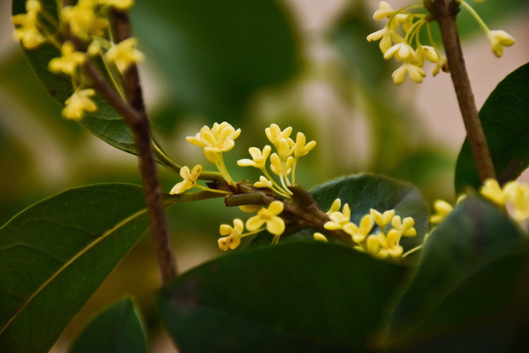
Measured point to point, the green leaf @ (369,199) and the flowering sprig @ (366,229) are 3 centimetres apart.
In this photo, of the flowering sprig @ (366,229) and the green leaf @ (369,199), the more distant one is the green leaf.
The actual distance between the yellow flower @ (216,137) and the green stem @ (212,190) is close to 1 centimetre.
